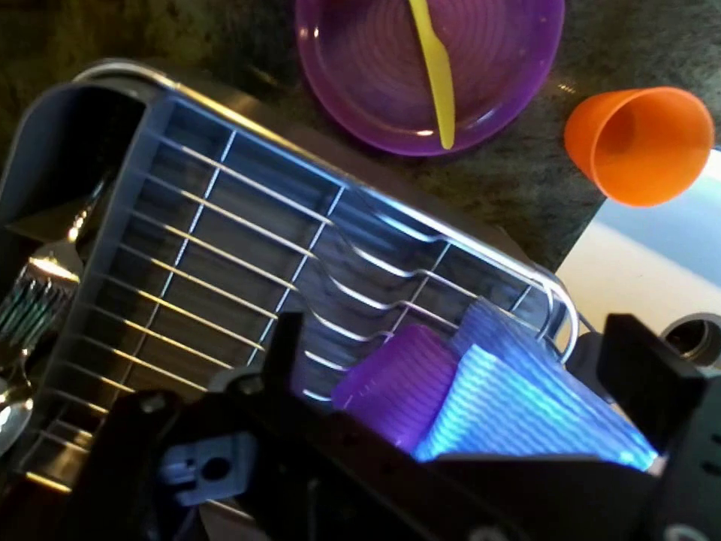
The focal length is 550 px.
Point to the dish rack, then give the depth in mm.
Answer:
(237, 248), 420 mm

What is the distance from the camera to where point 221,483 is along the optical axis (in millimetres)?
114

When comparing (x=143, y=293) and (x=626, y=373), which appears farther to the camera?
(x=143, y=293)

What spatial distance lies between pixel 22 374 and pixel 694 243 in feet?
2.408

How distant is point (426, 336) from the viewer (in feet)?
1.300

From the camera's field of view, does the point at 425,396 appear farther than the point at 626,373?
Yes

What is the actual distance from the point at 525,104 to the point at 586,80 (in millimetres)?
57

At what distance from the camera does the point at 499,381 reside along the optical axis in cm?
39.0

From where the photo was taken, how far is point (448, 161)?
1.450ft

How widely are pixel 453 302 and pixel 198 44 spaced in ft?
0.901

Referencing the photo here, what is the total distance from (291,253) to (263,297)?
4.4cm

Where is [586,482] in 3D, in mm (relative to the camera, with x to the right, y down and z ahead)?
(37, 34, 90)

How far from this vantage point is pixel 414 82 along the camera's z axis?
1.355ft

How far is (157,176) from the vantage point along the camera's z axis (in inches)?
15.56

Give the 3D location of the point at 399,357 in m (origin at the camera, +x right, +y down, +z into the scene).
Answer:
(0.028, 0.062, 0.396)

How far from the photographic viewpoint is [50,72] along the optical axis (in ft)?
1.358

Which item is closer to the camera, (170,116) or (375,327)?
(170,116)

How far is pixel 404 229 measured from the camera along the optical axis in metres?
0.396
